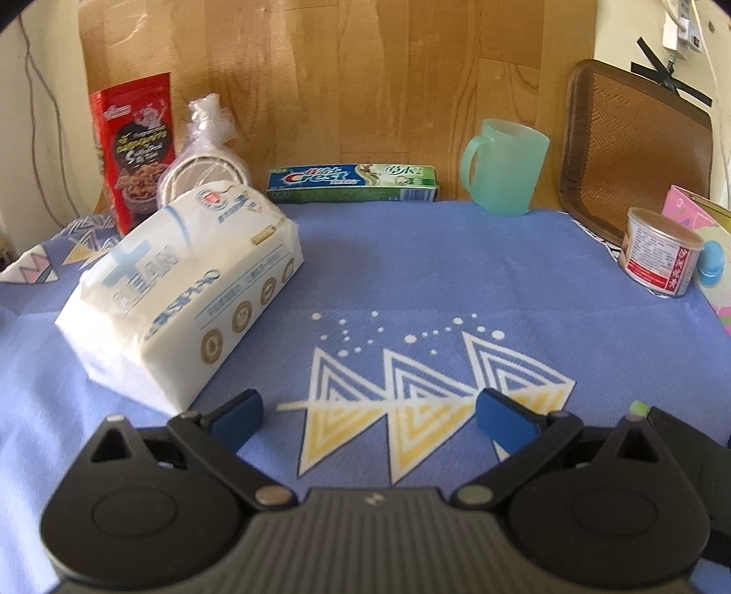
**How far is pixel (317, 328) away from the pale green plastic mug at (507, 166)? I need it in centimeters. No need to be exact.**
I'd say 28 cm.

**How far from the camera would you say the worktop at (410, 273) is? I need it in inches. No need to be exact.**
10 in from the camera.

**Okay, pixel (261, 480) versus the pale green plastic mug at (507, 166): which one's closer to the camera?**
Pixel (261, 480) is in front.

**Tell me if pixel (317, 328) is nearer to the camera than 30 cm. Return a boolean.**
true

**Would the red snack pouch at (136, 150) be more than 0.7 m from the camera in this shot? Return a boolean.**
false

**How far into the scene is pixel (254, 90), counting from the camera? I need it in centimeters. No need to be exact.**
Maybe 36 cm.

